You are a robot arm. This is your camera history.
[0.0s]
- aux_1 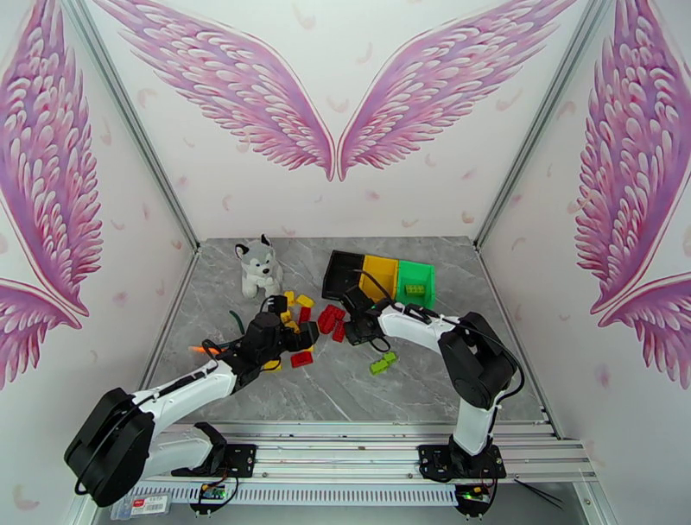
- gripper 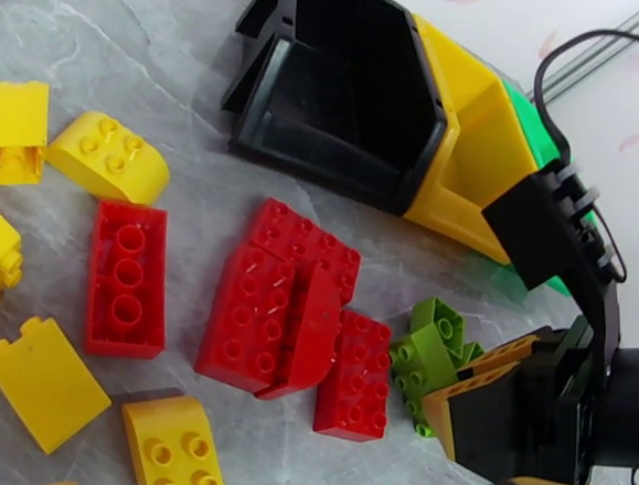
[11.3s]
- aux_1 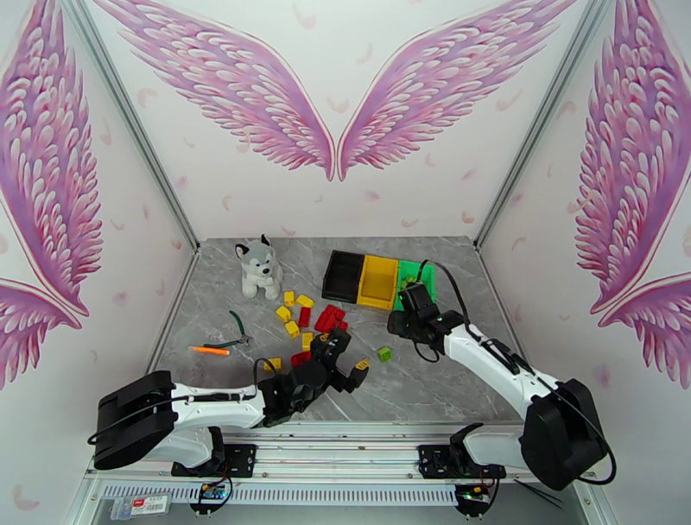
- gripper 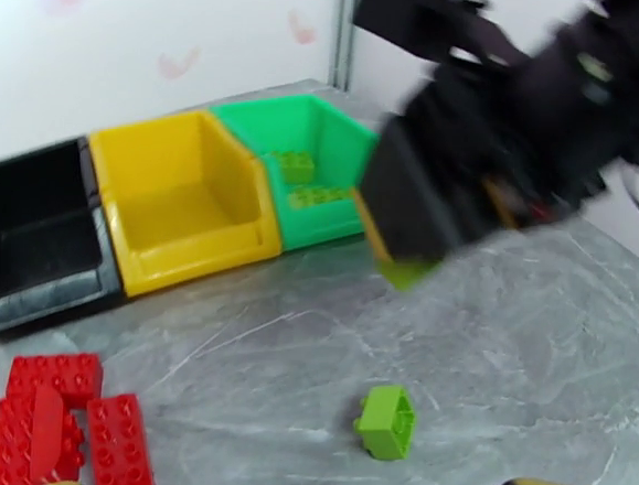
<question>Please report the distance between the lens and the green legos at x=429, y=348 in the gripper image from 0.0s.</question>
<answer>around 0.25 m</answer>
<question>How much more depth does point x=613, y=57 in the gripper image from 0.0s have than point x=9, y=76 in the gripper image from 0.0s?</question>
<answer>around 0.42 m</answer>
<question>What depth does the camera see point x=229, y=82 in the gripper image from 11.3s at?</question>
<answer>around 0.67 m</answer>
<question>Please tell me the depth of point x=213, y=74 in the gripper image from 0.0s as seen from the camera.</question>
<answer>around 0.29 m</answer>
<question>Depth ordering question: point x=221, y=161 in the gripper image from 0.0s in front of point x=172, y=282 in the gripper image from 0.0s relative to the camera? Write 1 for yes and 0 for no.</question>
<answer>0</answer>
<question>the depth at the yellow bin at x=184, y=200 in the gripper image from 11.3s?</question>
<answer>around 0.44 m</answer>
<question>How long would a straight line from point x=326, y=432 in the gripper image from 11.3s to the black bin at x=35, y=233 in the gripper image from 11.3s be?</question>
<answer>around 0.33 m</answer>
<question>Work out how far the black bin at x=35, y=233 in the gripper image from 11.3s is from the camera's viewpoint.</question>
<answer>around 0.38 m</answer>
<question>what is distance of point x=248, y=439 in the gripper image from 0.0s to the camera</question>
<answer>around 0.20 m</answer>
